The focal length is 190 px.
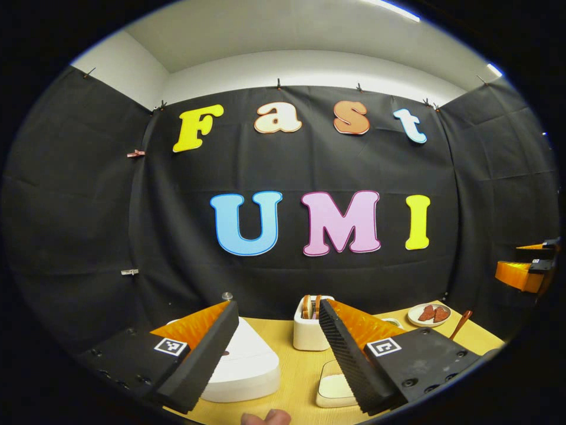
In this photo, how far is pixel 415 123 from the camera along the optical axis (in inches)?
28.48

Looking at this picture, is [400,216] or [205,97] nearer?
[400,216]

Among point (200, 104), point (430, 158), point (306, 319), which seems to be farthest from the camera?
point (200, 104)

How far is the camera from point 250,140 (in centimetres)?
83.5

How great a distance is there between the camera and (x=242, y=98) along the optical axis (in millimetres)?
854

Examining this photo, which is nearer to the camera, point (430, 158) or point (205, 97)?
point (430, 158)

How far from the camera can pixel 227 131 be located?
2.763 ft

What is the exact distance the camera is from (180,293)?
2.617 feet

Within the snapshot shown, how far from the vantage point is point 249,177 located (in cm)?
82.2

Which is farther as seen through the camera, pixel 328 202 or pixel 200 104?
pixel 200 104

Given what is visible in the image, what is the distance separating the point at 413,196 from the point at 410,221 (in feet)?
0.451

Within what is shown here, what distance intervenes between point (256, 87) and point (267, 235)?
0.937 metres

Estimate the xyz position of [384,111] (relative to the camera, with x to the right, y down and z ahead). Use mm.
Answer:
(550, -616, 768)

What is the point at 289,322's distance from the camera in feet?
2.354

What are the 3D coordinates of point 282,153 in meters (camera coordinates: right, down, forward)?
(0.000, -0.305, 0.825)

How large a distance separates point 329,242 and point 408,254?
0.413 meters

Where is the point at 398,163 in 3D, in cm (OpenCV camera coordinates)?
(55.9, -27.2, 76.3)

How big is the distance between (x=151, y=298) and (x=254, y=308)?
2.000 ft

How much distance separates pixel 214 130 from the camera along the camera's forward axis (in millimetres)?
845

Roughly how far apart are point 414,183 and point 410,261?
42.5cm

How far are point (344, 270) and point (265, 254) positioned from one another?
14.20 inches

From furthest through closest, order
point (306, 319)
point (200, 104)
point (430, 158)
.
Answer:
point (200, 104) → point (430, 158) → point (306, 319)

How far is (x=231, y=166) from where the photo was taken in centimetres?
82.9
